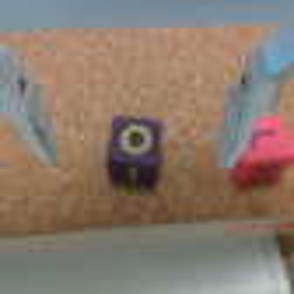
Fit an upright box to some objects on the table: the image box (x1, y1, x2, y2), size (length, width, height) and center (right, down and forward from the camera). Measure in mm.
- purple cube: [108, 116, 161, 186]; [37, 34, 35]; [-8, 5, 258] mm

